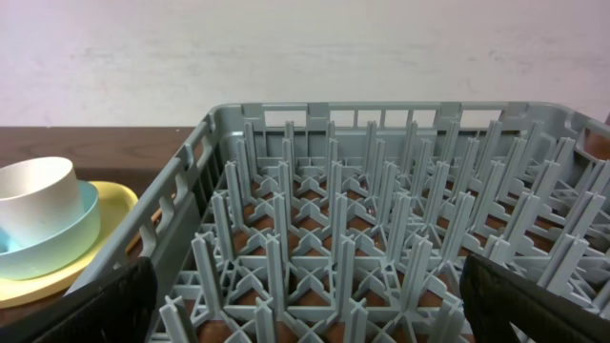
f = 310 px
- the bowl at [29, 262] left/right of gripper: left
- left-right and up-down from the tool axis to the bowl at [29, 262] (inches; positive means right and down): -10, 5
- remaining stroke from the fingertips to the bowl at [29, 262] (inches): 6
